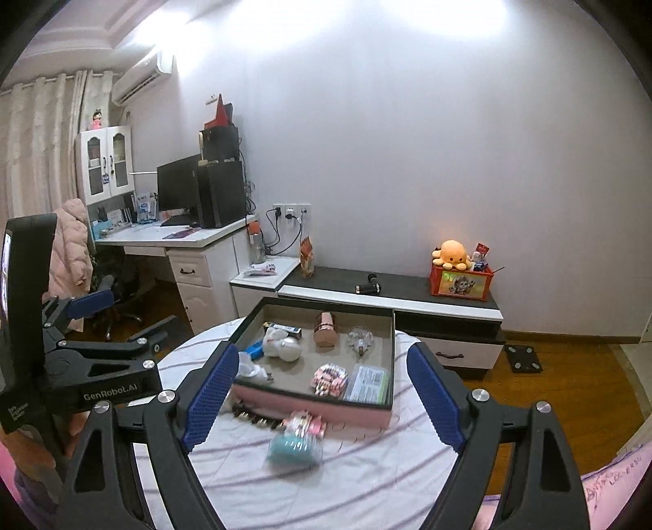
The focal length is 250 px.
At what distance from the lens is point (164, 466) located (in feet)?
0.140

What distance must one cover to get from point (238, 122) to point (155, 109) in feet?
3.277

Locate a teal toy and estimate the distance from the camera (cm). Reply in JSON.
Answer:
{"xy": [296, 447], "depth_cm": 24.3}

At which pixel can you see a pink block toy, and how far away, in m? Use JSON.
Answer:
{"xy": [330, 379], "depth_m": 0.357}

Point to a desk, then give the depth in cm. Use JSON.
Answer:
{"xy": [181, 244], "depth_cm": 114.5}

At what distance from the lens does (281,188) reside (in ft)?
4.684

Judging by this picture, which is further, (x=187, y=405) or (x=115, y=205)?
(x=115, y=205)

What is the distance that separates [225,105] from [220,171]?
0.428 m

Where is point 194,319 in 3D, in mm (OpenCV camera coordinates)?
(-766, 242, 1381)

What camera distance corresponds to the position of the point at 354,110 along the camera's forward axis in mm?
1112

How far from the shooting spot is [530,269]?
114.0 centimetres

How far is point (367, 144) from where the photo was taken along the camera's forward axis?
117.8 cm

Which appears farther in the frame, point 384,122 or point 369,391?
point 384,122

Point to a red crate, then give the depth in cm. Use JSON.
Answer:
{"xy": [461, 283], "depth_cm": 112.9}

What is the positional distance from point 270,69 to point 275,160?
2.008 ft

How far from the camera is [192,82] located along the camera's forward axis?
1.241 metres

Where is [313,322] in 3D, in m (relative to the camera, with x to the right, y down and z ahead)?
(-0.015, 0.089, 0.522)

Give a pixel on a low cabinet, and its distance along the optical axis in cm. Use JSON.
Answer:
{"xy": [391, 292], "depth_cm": 124.5}

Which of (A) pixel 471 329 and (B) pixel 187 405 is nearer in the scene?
(B) pixel 187 405

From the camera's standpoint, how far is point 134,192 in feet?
6.028

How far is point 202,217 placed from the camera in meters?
1.279

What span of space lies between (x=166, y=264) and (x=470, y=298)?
2516mm

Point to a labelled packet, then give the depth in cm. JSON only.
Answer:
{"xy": [367, 383], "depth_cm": 33.9}
